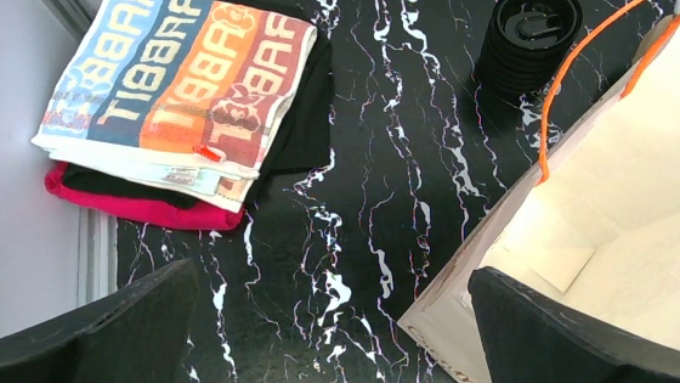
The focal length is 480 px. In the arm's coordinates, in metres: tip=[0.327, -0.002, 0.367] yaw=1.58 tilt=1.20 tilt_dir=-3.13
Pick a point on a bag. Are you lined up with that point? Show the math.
Bag: pixel (632, 200)
Spot straight below the gripper: (344, 348)
Error right in the image ≈ 0.251 m
Error up in the image ≈ 0.118 m
Image right, in the arm's axes = (cos(yaw), sin(yaw)) = (cos(1.58), sin(1.58)) = (-0.009, 1.000)
Image up, in the arm's axes = (-sin(yaw), cos(yaw)) = (-1.000, -0.009)
Move = error right · image right + error up · image up = 0.251 · (-0.009, 1.000) + 0.118 · (-1.000, -0.009) = (-0.120, 0.250) m
New position = tip + move = (0.327, -0.002) + (-0.120, 0.250) = (0.207, 0.248) m
Distance to move = √((-0.120)² + 0.250²) = 0.277 m
Lined up (within 0.02 m)? 0.277 ≥ 0.02, so no
